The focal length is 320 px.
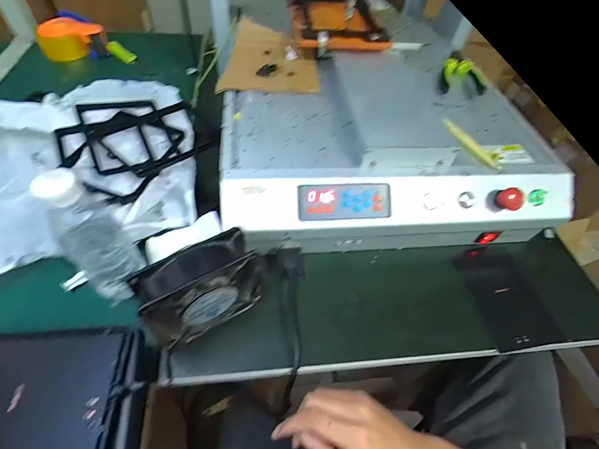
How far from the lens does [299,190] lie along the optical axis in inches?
14.72

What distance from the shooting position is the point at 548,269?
0.433 metres

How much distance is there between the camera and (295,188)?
1.228 feet

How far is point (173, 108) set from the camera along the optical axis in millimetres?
543

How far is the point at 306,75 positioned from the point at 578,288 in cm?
49.1

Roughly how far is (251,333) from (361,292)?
0.156 m

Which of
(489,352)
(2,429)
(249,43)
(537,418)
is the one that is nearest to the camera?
(2,429)

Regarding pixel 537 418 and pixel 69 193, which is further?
pixel 537 418

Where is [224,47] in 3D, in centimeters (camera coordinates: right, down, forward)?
(-14.1, -33.1, 59.4)

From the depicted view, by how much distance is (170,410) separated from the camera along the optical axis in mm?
856

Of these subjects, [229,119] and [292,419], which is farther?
[229,119]

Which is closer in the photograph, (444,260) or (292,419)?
(292,419)

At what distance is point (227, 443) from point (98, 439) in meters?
0.292

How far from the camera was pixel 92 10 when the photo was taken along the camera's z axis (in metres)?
1.460

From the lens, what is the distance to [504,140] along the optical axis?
50.3 cm

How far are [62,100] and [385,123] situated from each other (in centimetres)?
52.2

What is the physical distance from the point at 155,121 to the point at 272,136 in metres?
0.226

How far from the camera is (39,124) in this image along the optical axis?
1.513 feet

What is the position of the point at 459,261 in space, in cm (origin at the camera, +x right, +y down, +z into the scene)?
(23.4, 5.4, 46.6)

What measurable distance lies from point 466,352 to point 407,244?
0.511 feet

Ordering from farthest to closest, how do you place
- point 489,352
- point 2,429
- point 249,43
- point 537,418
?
1. point 249,43
2. point 537,418
3. point 489,352
4. point 2,429

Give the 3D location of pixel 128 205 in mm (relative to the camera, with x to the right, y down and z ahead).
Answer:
(-227, -25, 422)

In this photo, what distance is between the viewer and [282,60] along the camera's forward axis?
0.527 m
